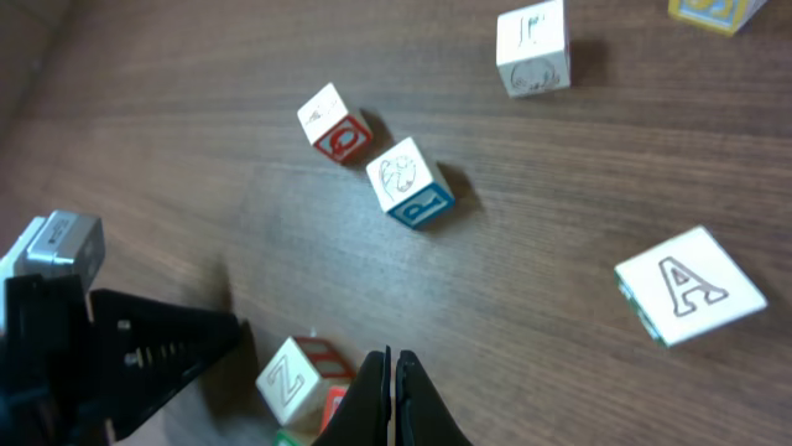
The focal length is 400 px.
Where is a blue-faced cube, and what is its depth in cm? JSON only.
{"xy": [408, 181], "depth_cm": 19.2}
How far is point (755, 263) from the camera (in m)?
0.145
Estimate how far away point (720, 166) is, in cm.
15.8
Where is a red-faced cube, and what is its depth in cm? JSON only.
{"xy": [337, 129], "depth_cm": 23.1}
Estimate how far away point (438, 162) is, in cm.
22.2
